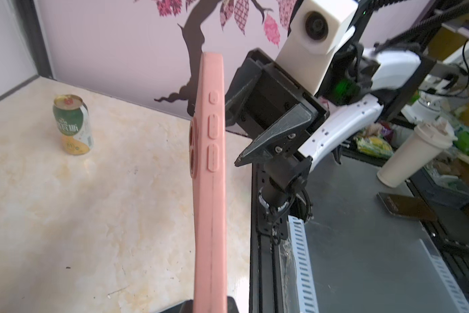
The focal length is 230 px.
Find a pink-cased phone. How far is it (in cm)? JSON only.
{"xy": [207, 138], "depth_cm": 8.8}
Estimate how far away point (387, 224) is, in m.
0.60
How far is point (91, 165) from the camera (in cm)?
53.0
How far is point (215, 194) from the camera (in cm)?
8.2
